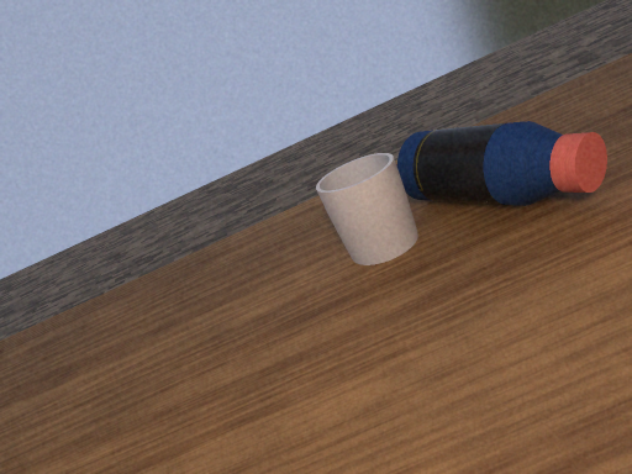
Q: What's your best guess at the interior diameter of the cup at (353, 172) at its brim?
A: Around 45 mm.
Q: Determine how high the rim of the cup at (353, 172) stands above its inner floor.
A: Around 48 mm.
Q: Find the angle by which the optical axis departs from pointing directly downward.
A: Around 68°.
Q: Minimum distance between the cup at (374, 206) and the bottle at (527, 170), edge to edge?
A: Around 15 mm.
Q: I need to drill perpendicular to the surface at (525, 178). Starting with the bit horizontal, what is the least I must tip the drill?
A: Around 3°.
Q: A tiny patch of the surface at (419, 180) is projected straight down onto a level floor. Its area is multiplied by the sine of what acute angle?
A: Around 3°.
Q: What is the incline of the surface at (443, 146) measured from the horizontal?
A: Around 33°.
